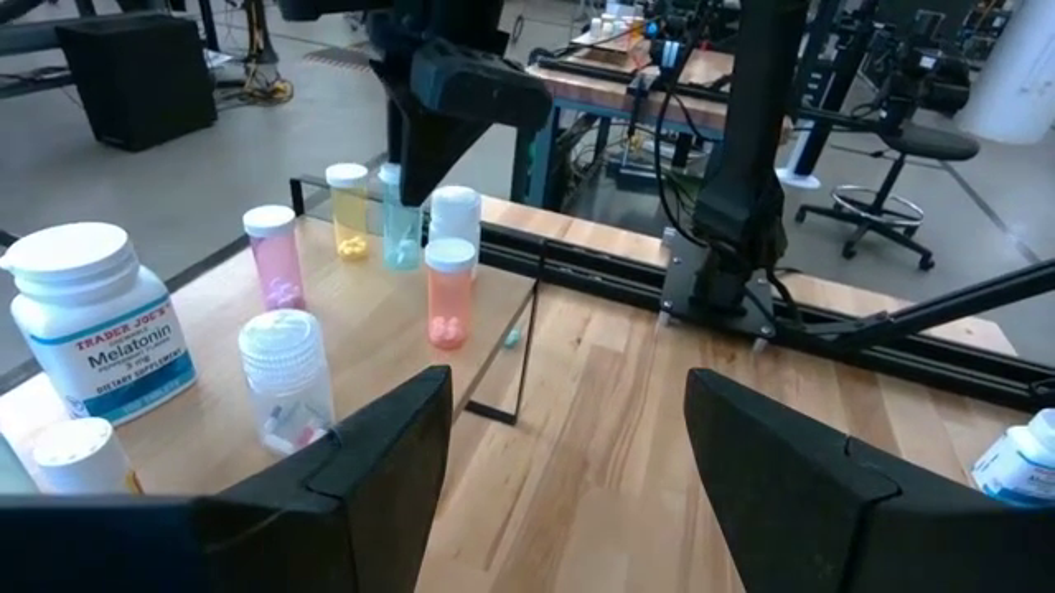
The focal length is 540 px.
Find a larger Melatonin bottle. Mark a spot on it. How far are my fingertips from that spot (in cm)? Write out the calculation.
Where the fingertips would meet: at (580, 394), depth ≈ 11.0 cm
Larger Melatonin bottle: at (91, 331), depth ≈ 21.5 cm
Ahead = object depth - fingertip depth = 21.5 - 11.0 = 10.5 cm
Right of the fingertips ≈ -18.9 cm
Down from the fingertips ≈ -0.7 cm
Total distance = sqrt(ahead^2 + right^2 + down^2) = sqrt(10.5^2 + (-18.9)^2 + (-0.7)^2) = 21.6 cm
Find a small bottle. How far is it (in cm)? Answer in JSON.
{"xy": [399, 234], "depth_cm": 32.7}
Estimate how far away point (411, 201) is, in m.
0.308
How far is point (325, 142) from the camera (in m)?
3.095
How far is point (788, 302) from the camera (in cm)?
60.2
